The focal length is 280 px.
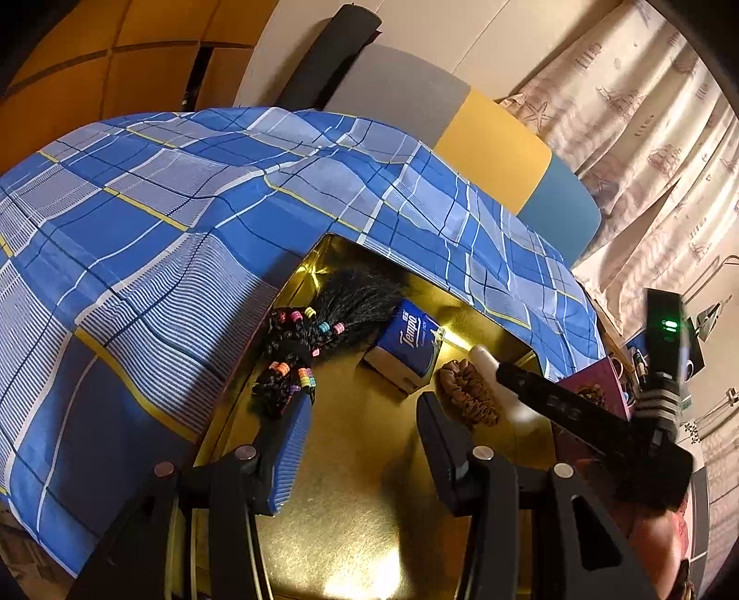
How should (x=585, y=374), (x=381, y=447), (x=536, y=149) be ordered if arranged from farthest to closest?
(x=536, y=149) > (x=585, y=374) > (x=381, y=447)

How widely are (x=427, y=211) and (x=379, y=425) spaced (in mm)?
451

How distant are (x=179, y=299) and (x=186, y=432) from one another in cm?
10.6

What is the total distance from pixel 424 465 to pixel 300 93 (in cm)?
111.1

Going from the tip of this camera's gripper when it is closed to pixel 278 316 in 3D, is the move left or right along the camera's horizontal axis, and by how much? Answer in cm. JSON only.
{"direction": "left", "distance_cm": 5.7}

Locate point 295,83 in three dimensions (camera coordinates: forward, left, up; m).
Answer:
(0.728, 0.240, 0.854)

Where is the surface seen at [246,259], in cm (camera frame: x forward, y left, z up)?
(24.7, 11.0, 5.9)

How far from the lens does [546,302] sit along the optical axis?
618mm

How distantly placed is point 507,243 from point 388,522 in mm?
774

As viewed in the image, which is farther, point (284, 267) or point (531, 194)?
point (531, 194)

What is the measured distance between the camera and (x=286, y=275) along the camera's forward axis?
0.26 meters

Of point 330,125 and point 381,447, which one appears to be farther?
point 330,125

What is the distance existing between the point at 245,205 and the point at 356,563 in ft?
1.15

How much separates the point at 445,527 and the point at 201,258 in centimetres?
30.3

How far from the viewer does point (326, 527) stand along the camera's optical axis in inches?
5.72

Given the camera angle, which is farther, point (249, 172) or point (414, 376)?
point (249, 172)

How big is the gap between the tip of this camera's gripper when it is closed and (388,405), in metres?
0.10

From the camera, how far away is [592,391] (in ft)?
0.69

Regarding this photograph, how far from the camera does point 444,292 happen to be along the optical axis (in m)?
0.28

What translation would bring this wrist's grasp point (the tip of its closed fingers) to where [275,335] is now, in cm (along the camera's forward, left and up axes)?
(5.4, 5.8, 2.6)

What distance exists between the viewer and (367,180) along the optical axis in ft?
1.53

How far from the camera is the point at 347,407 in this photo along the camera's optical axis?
0.673ft

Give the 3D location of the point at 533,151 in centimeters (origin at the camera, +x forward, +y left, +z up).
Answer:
(72.9, -59.9, 60.1)

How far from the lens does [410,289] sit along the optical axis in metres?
0.28

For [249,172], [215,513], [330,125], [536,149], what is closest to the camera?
[215,513]

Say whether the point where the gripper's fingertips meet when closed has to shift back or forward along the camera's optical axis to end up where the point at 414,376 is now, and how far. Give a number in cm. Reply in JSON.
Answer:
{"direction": "forward", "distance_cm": 8.4}

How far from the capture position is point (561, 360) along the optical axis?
0.47 metres
